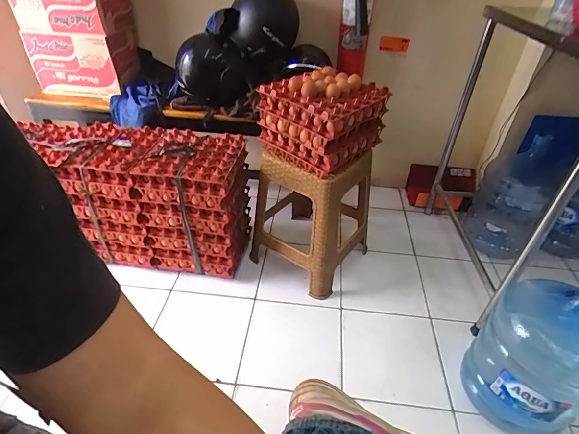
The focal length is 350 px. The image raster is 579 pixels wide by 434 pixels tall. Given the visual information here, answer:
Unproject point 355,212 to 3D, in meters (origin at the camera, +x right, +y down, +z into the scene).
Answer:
(0.267, -0.019, 1.419)

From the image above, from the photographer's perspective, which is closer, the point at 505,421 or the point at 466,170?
the point at 505,421

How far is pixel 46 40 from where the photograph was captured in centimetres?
141.3

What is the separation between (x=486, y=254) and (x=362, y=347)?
68.2 cm

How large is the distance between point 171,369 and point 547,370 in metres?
0.82

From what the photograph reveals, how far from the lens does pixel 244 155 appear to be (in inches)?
49.28

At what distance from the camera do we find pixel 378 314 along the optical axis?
122.6cm

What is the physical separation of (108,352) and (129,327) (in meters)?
0.02

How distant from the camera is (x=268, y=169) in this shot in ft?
3.78

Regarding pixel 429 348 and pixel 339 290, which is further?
pixel 339 290

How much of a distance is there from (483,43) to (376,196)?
814mm

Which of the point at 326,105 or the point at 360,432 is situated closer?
the point at 360,432

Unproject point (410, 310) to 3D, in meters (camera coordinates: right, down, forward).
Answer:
(0.425, 0.329, 1.227)

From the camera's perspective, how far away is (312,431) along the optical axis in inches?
16.31

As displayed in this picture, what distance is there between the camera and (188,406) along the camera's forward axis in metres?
0.25

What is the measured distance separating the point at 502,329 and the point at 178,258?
1042 millimetres

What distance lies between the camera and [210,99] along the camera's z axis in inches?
55.20

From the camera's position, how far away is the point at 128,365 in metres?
0.23

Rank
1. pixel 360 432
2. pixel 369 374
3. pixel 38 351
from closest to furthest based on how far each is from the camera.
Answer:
pixel 38 351
pixel 360 432
pixel 369 374

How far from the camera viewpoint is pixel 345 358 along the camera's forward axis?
3.758 feet

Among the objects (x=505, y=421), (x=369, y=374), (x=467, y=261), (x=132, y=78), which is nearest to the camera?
(x=505, y=421)

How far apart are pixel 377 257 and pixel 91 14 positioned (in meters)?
1.47

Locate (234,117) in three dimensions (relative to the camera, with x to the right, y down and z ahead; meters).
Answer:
(-0.218, -0.398, 1.397)
